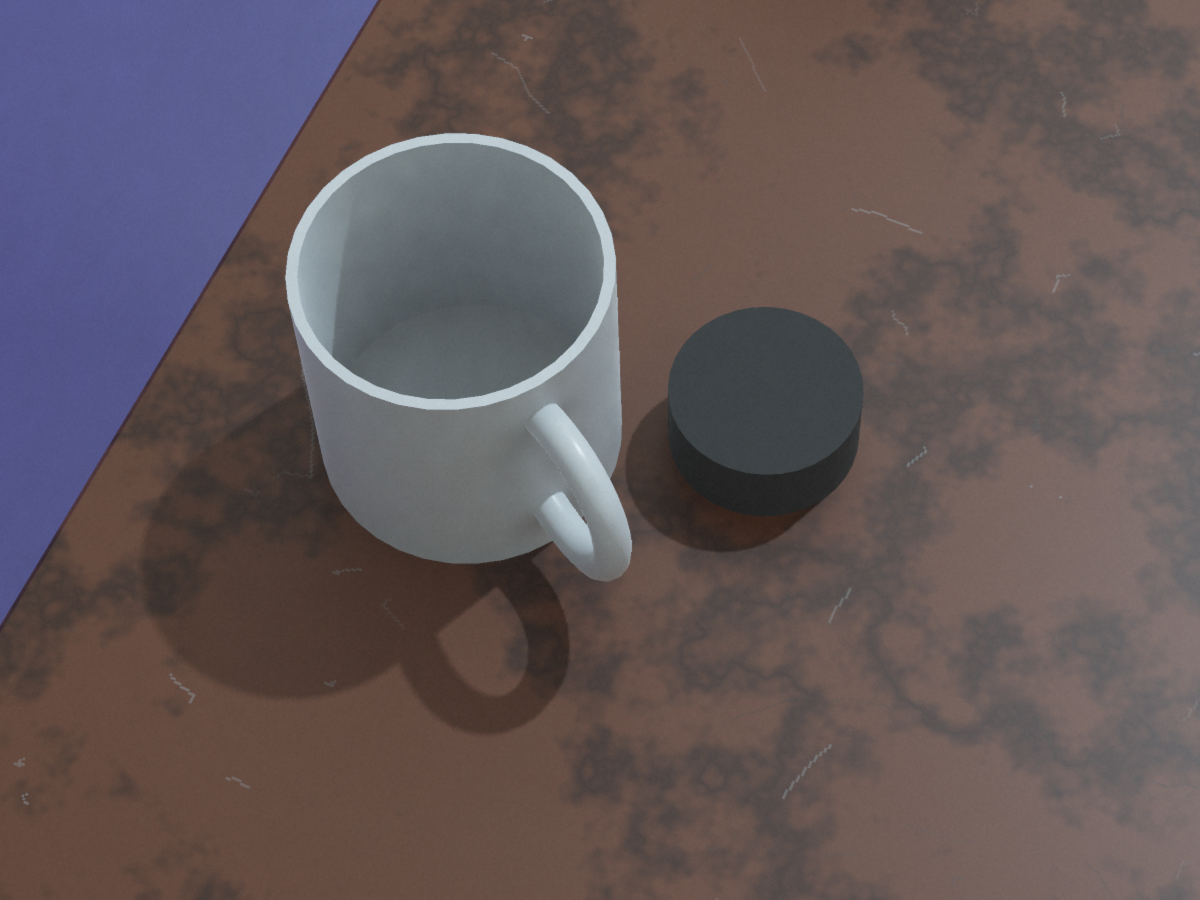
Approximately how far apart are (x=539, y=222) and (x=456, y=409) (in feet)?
0.27

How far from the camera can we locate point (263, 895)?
741 millimetres

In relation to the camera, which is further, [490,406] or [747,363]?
[747,363]

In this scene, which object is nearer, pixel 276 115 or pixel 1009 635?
pixel 1009 635

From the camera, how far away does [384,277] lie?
0.80 metres

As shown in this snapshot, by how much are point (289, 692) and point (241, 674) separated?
0.01 m

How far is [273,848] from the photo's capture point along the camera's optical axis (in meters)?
0.75

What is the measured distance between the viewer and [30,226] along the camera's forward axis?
1.23m

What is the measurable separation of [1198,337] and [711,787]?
197 millimetres

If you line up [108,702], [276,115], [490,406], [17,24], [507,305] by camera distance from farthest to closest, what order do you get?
1. [276,115]
2. [17,24]
3. [507,305]
4. [108,702]
5. [490,406]

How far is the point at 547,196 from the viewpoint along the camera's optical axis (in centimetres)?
76.3

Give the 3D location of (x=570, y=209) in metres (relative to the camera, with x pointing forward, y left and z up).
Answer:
(0.757, 0.008, 0.063)

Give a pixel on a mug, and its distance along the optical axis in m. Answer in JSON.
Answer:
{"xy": [460, 318], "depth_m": 0.822}

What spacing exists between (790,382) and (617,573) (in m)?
0.08

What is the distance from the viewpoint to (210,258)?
1.43 m

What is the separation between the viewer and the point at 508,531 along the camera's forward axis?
0.78m

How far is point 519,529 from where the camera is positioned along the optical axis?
0.78 metres

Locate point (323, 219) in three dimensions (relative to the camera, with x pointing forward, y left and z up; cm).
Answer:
(75.1, 7.2, 6.0)
